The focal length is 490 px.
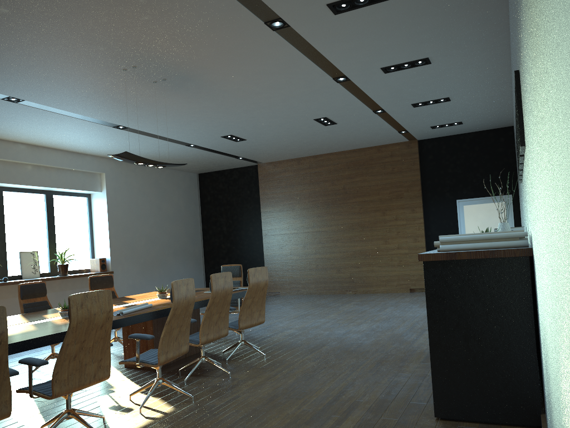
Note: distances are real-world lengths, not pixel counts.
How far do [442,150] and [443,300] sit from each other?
9.01 meters

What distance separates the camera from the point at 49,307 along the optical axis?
6.51 m

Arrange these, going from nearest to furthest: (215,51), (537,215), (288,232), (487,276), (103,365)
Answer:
1. (537,215)
2. (487,276)
3. (103,365)
4. (215,51)
5. (288,232)

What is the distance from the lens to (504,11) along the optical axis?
531 centimetres

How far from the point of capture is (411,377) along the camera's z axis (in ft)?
15.7

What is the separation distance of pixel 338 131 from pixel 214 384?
6874mm

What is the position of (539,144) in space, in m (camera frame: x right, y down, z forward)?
(0.82, -0.30, 1.58)

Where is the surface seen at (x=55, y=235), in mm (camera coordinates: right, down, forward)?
(-5003, -30, 10744)

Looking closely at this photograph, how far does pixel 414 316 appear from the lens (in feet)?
27.6

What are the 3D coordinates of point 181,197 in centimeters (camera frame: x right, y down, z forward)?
(-295, -112, 1410)

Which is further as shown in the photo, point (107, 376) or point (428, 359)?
point (428, 359)

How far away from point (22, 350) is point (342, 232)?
32.4ft

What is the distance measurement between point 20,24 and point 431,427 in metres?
5.19

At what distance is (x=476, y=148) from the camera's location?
11.5 metres

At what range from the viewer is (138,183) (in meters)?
12.5

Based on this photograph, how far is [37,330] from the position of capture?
13.6ft

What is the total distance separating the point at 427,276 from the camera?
12.0 ft

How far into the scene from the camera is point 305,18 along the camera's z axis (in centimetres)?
516

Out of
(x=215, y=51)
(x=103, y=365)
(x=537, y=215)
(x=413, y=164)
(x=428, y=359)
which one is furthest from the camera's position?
(x=413, y=164)

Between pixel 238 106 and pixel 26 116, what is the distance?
3395mm

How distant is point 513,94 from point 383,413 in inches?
213

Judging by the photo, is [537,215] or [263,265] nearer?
[537,215]

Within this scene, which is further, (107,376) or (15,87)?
(15,87)
